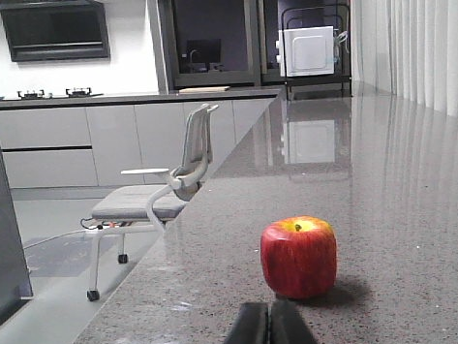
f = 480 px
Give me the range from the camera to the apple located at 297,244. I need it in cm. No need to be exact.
~40cm

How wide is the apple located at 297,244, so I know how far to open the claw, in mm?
~65mm

